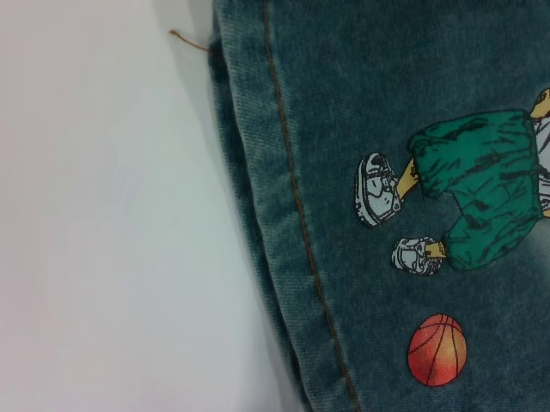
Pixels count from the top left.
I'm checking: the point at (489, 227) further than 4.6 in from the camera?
yes
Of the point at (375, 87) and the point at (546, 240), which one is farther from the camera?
the point at (546, 240)
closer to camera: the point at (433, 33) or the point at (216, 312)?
the point at (216, 312)
